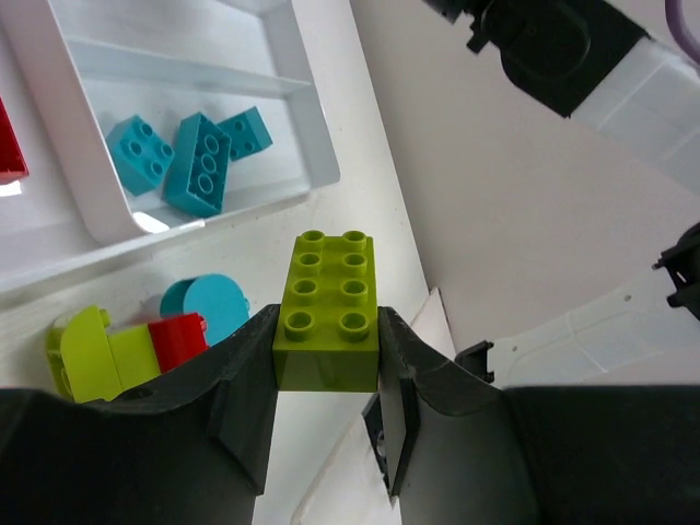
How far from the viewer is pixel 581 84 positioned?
0.251 meters

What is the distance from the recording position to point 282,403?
353 mm

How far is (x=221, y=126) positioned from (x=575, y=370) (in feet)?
1.274

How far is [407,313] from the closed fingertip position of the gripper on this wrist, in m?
0.514

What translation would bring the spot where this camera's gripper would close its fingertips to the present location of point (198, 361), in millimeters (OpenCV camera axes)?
(-28, 4, -56)

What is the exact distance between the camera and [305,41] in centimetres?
50.5

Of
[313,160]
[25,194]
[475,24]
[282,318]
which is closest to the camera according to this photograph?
[282,318]

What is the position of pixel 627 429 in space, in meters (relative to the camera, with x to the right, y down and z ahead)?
(0.021, 0.012, 0.032)

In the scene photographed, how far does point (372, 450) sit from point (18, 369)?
0.364 meters

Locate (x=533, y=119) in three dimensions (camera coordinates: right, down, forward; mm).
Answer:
(280, -230, 657)

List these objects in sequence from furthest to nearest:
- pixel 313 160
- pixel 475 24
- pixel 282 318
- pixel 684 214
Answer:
pixel 684 214
pixel 313 160
pixel 475 24
pixel 282 318

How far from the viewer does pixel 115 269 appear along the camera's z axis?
0.242 m

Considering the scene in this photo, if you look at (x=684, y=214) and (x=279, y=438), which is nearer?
(x=279, y=438)

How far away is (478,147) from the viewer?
0.699 meters

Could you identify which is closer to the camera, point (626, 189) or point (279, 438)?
point (279, 438)

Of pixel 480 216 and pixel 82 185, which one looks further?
pixel 480 216

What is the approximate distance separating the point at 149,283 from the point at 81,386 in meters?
0.085

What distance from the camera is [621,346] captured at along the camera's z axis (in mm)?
382

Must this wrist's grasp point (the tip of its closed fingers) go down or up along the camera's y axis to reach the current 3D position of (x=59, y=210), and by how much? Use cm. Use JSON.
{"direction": "up", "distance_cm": 4.6}

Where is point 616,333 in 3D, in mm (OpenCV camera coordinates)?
(237, 58, 380)

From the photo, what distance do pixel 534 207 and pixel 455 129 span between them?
0.181 meters

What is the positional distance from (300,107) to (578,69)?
0.269 m

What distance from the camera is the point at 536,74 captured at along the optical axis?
9.63 inches

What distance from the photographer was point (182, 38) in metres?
0.316

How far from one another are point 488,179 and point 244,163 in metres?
0.477

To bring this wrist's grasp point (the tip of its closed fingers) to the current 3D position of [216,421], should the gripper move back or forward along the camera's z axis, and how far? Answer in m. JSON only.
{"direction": "back", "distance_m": 0.079}

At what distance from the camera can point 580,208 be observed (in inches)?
26.49
